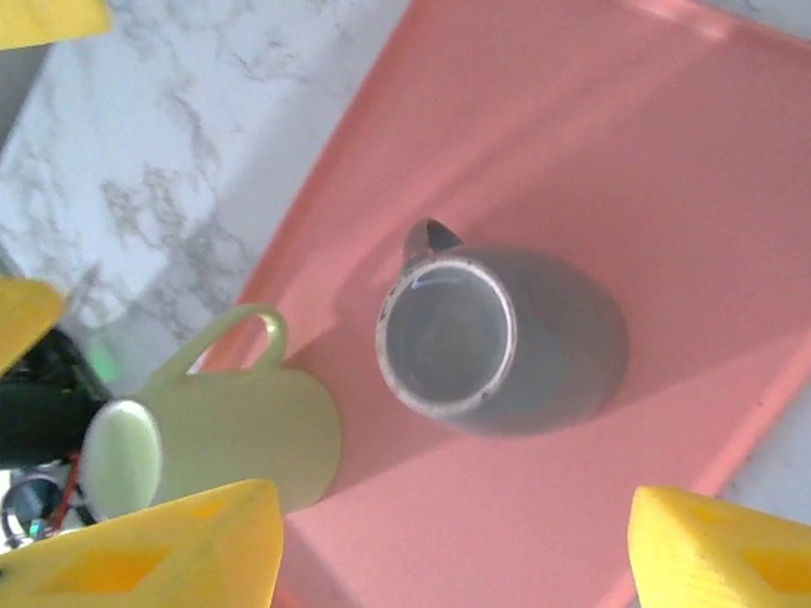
1. Which edge of the photo, left or right, is the pink tray at 562,107 farther from?
(a) right
(b) left
b
2. If this photo were mirrored left to right, would the part of the pink tray at 562,107 end up on the left half?
(a) yes
(b) no
a
